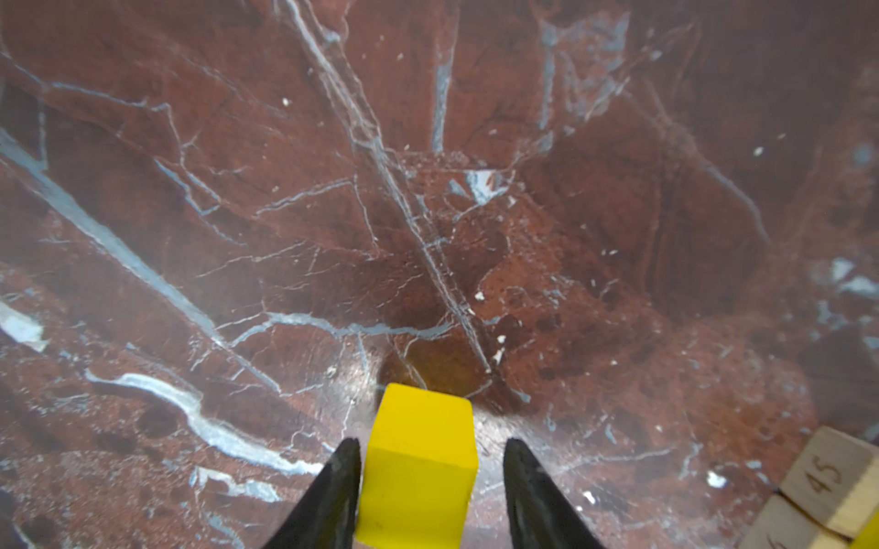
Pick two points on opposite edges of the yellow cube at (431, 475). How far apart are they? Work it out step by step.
Actual span: about 2.9 cm
Opposite edges: (365, 461), (472, 484)
Span in pixels = sqrt((472 - 365)^2 + (484 - 461)^2) = 109 px
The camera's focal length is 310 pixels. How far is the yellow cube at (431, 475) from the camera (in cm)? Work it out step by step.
Distance = focal length * actual span / span in pixels = 310 * 2.9 / 109 = 8.2 cm
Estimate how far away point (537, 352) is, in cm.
10.4
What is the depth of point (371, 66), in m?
0.093
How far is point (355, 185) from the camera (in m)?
0.099
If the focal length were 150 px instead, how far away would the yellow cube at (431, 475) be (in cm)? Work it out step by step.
Distance = focal length * actual span / span in pixels = 150 * 2.9 / 109 = 4.0 cm
